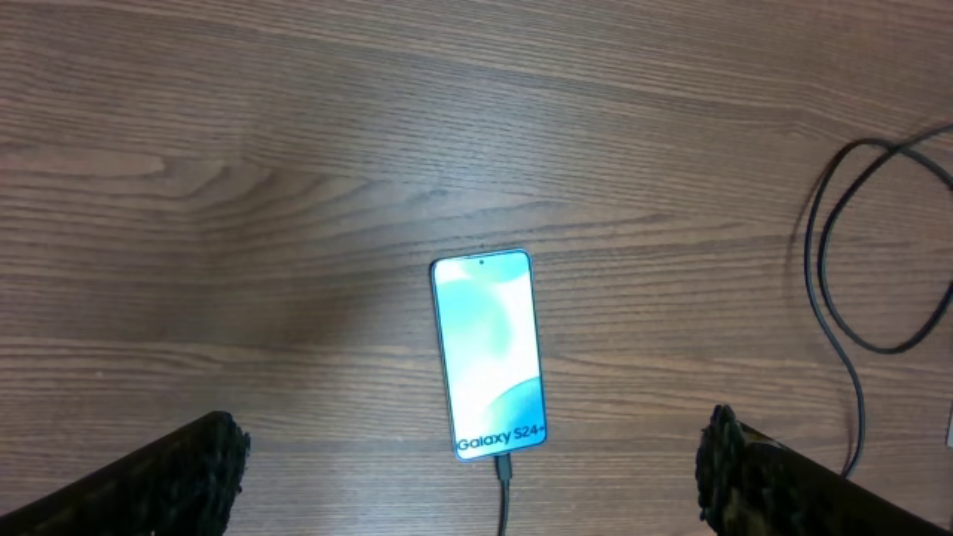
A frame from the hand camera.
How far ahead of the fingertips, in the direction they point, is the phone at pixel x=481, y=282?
9.8 in ahead.
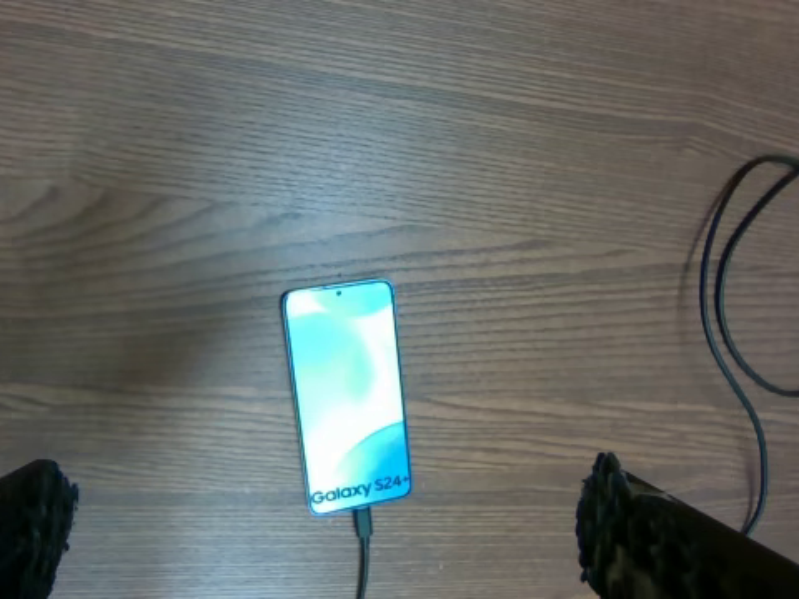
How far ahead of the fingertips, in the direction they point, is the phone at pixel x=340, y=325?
9.7 in ahead.
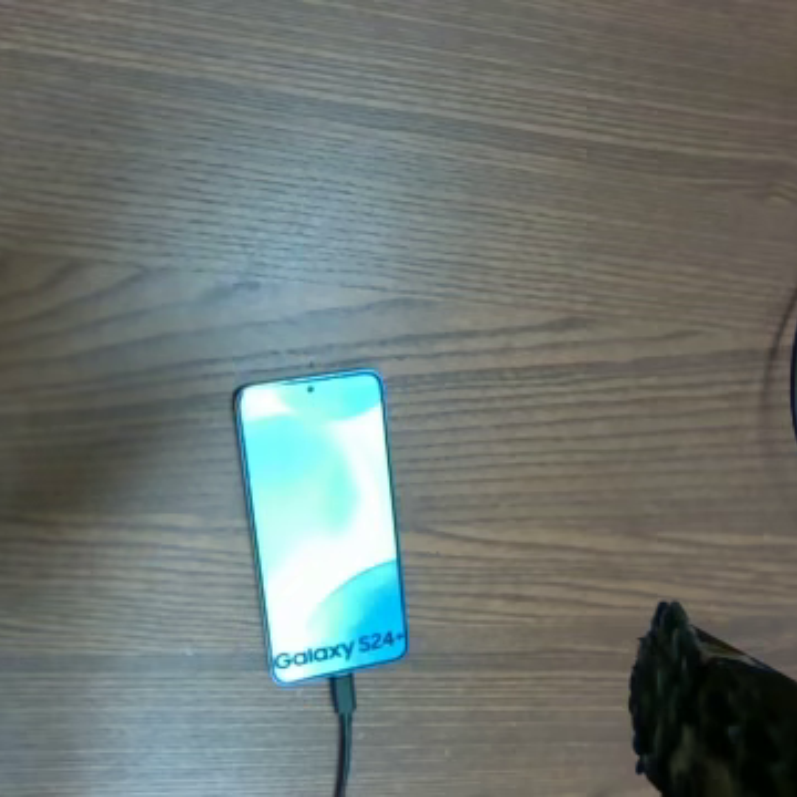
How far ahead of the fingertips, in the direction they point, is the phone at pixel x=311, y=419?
9.8 in ahead.
